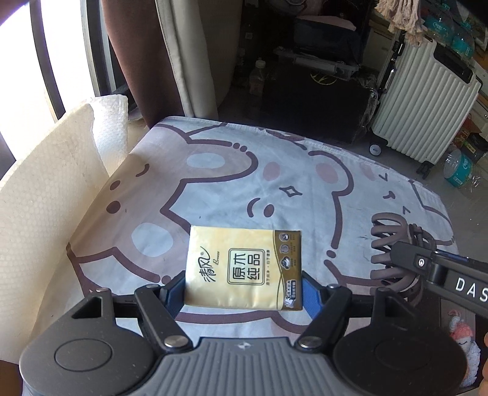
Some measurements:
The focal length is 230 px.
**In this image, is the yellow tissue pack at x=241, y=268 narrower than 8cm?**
yes

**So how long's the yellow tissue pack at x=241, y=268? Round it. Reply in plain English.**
My estimate is 7cm.

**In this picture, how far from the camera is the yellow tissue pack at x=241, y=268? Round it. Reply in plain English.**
13cm.

